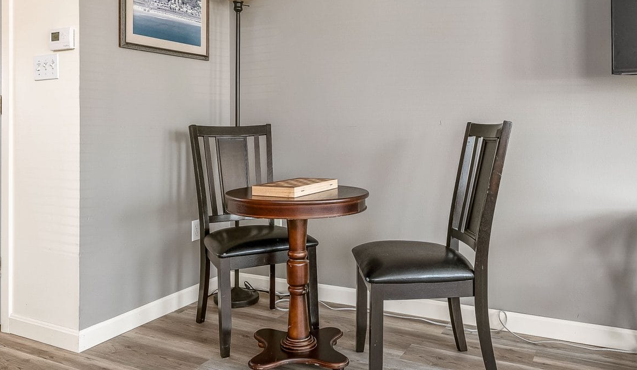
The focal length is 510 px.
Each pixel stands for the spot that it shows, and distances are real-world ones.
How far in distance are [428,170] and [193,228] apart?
1366 mm

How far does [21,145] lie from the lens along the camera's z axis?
2.40 meters

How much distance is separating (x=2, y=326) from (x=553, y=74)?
9.47ft

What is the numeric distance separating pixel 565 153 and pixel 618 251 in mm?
488

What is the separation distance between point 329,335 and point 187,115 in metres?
1.45

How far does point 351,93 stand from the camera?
111 inches

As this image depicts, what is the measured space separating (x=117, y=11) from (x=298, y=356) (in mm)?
1776

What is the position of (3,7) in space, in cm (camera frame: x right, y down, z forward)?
(-147, -83, 237)

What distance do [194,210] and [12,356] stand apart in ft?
3.74

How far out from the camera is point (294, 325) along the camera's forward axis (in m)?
2.11

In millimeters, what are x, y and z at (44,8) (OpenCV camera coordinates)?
(-1229, -788, 2280)

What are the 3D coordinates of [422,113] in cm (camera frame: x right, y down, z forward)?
(54, -37, 264)

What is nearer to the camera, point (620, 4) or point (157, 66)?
point (620, 4)

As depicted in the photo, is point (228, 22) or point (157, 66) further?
point (228, 22)

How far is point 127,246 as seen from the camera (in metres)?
2.53

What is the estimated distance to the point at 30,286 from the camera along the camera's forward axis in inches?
95.3

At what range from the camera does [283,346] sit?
212 cm

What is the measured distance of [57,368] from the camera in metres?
2.10

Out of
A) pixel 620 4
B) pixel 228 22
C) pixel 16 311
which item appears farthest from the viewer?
pixel 228 22

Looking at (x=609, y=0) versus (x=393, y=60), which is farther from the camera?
(x=393, y=60)

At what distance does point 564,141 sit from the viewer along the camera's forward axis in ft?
7.76

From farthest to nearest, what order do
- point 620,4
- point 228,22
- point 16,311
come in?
point 228,22
point 16,311
point 620,4

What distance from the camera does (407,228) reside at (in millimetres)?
2715
